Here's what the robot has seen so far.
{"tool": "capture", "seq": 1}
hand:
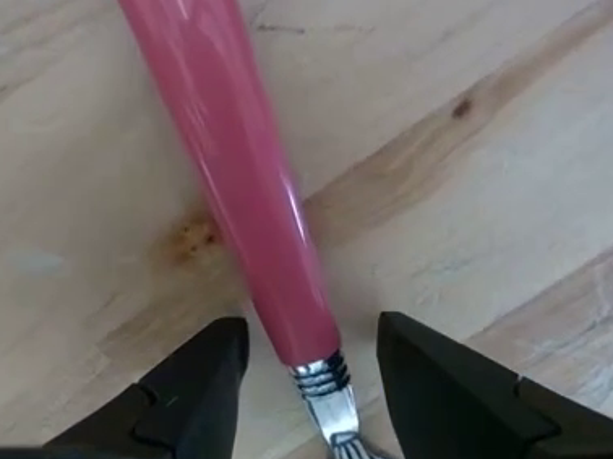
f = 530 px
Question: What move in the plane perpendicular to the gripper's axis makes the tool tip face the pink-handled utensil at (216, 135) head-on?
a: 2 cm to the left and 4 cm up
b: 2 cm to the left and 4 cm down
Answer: a

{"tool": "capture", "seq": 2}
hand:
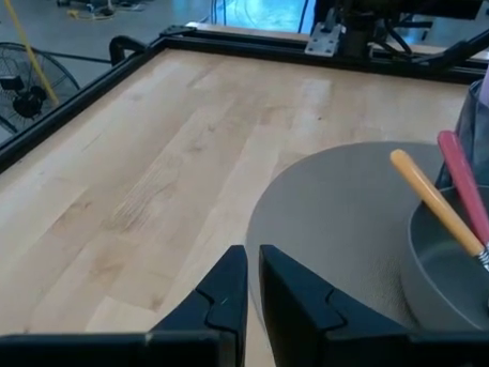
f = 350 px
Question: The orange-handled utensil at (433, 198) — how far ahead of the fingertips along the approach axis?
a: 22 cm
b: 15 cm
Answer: b

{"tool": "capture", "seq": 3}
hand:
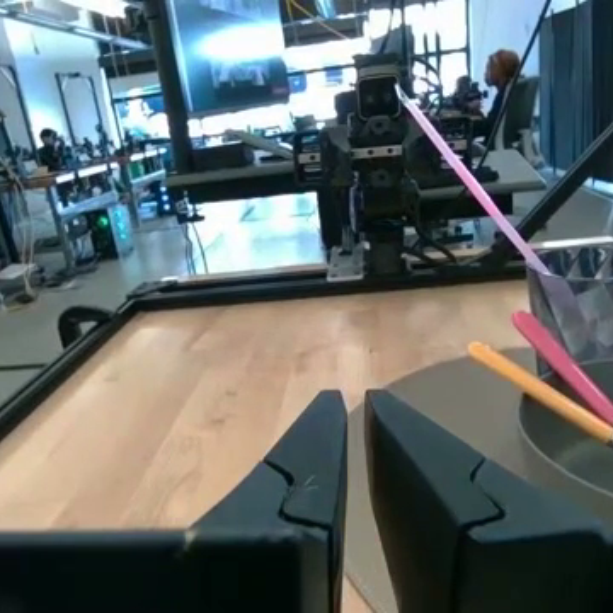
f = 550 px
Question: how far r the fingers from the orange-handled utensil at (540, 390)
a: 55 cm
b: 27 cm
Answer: b

